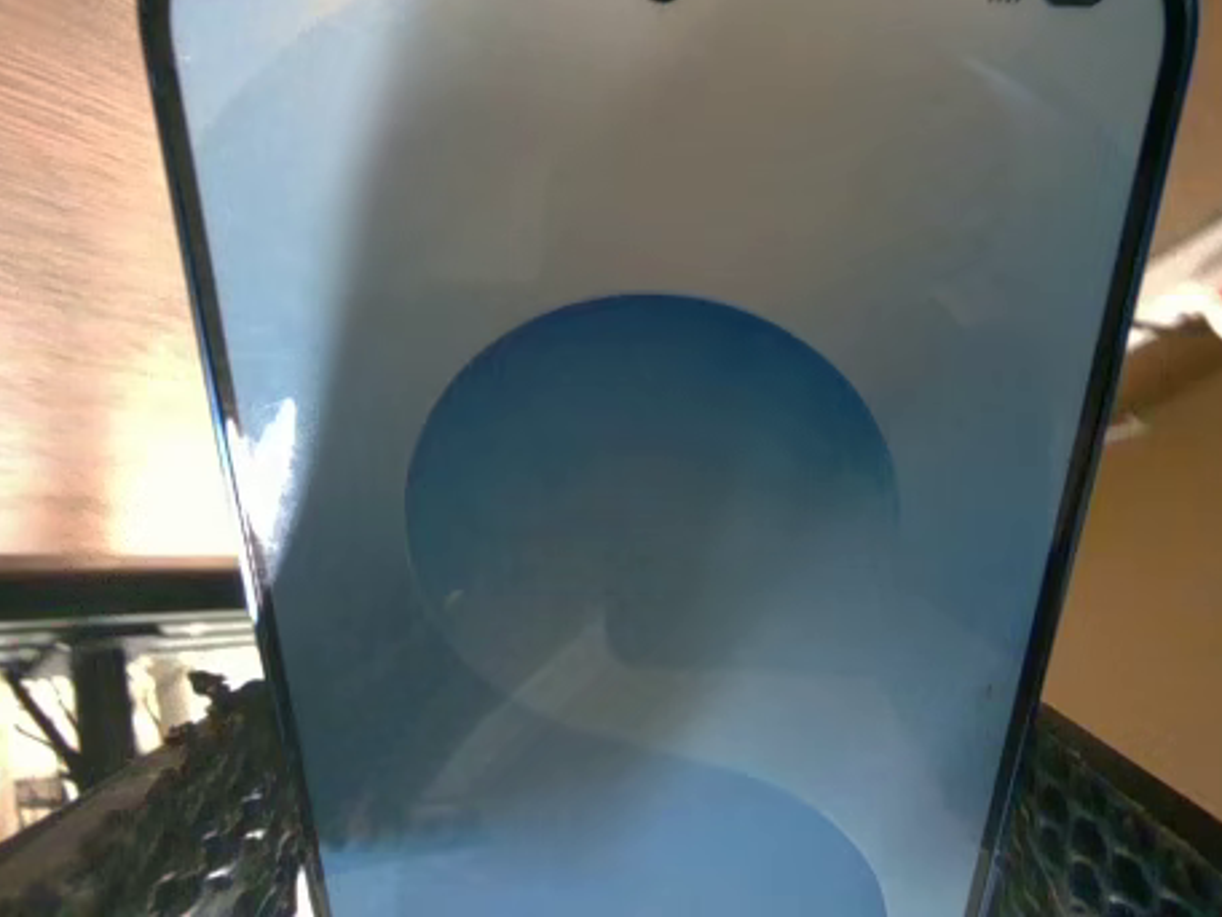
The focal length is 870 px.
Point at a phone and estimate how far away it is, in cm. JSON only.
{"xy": [665, 223], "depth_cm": 6.6}
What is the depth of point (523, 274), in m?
0.067
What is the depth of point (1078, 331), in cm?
6.9
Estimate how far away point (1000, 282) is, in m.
0.067
